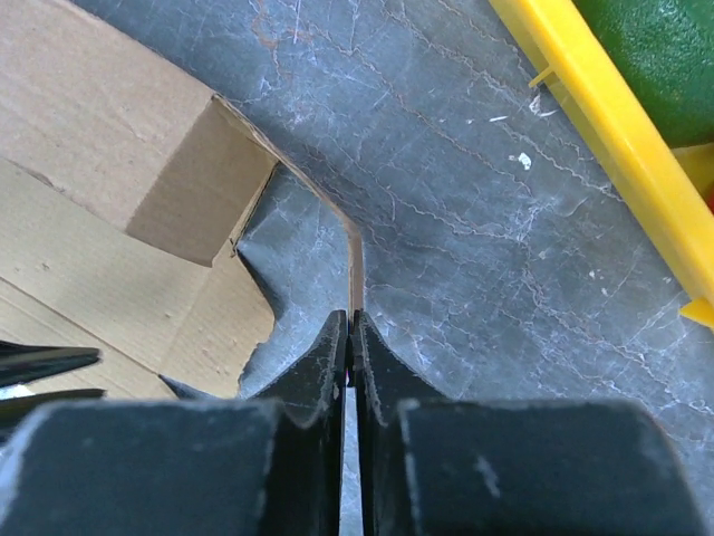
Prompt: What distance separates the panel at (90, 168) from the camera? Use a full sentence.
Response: The distance between the lens and the panel at (90, 168) is 12.6 cm.

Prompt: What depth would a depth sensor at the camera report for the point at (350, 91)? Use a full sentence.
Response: In this image, the depth of the point at (350, 91) is roughly 20.8 cm.

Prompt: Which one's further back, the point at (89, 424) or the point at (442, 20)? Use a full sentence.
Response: As for the point at (89, 424) and the point at (442, 20), the farther away is the point at (442, 20).

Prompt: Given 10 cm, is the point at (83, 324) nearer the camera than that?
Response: No

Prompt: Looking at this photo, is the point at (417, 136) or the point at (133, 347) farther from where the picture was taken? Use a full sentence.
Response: Between the point at (417, 136) and the point at (133, 347), the one lying at greater depth is the point at (133, 347).

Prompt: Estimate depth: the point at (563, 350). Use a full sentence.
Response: The point at (563, 350) lies at roughly 21.8 cm from the camera.

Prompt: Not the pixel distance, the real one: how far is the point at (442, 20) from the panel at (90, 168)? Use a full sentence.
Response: As the crow flies, the point at (442, 20) to the panel at (90, 168) is 16.1 cm.

